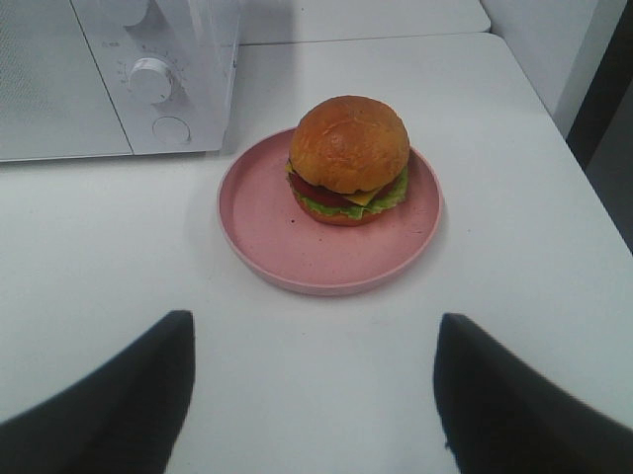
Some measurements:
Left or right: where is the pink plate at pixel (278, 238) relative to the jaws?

left

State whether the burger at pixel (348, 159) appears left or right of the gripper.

right

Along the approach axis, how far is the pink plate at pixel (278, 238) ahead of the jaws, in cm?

31.1

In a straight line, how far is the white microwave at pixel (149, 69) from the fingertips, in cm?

36.2

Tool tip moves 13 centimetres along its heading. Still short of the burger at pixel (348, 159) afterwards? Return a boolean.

true

